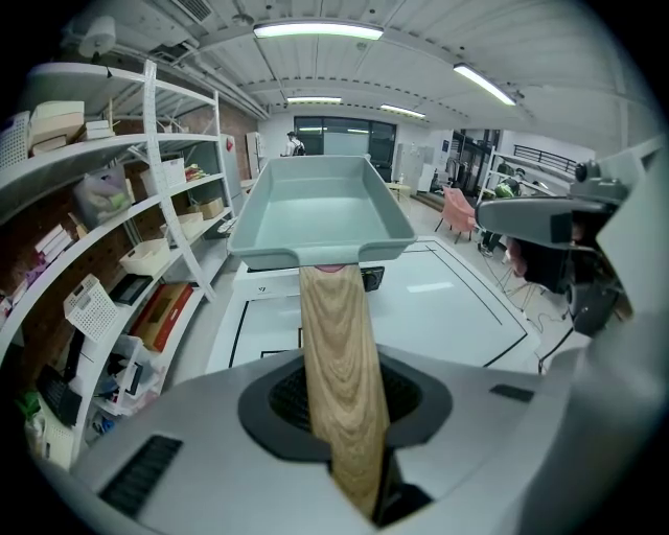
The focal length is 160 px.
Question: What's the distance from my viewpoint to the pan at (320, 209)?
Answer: Around 0.6 feet.

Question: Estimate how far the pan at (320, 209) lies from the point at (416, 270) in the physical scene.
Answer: Around 1.4 feet.

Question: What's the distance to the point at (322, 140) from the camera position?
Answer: Around 14.4 feet.

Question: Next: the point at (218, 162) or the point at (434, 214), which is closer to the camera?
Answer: The point at (218, 162).

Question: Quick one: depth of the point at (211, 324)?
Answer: Around 3.7 feet.

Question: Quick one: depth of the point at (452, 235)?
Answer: Around 9.0 feet.

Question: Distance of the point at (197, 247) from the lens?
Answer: Around 5.8 feet.

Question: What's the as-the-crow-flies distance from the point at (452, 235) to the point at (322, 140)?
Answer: Around 15.8 feet.

